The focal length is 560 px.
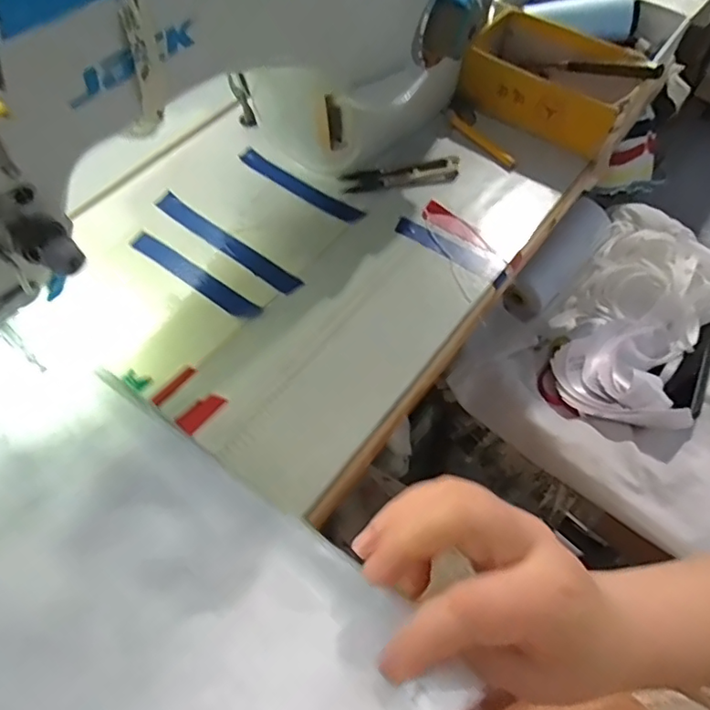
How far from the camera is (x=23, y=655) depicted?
0.281m

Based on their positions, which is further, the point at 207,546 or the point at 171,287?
the point at 171,287

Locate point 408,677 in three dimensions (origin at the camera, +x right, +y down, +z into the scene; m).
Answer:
(0.020, 0.121, 0.210)

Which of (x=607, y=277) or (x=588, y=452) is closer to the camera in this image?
(x=588, y=452)

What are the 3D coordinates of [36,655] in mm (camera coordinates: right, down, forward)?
(-159, 150, 280)

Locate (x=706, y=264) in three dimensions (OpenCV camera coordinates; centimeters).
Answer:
(43.8, -11.3, 69.8)

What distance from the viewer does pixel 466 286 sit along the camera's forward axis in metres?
0.422

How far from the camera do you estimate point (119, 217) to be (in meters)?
0.444

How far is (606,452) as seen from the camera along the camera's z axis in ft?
1.920

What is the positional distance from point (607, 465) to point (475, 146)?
341 mm

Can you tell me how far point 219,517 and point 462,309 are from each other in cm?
23.1

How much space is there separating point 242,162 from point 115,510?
31.0cm

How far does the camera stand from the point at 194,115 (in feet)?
1.689

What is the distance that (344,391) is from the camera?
15.22 inches

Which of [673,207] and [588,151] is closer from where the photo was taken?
[588,151]

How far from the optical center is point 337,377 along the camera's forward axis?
1.280 ft

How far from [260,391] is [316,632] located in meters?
0.173

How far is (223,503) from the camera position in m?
0.281

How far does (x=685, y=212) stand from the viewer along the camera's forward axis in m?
1.669

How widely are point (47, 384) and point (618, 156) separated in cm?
103.9

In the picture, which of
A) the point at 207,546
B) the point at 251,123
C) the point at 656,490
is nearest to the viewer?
the point at 207,546

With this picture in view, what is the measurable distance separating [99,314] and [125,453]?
129 millimetres

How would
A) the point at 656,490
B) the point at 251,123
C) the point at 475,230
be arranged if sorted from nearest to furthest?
the point at 475,230
the point at 251,123
the point at 656,490
